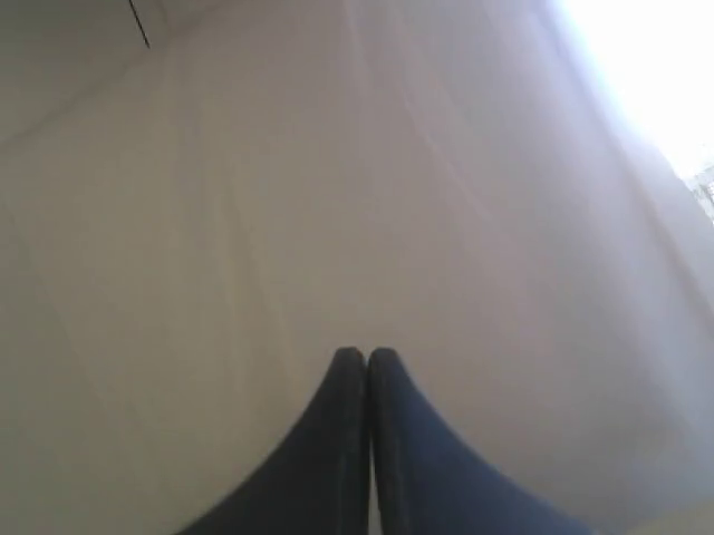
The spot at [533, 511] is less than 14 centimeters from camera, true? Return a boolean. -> True
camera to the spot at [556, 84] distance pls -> The spot at [556, 84] appears at a camera distance of 64.9 centimeters.
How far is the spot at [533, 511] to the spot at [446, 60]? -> In the real scene, the spot at [533, 511] and the spot at [446, 60] are separated by 68.8 centimeters, point to point.
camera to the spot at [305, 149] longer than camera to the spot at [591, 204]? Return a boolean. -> True
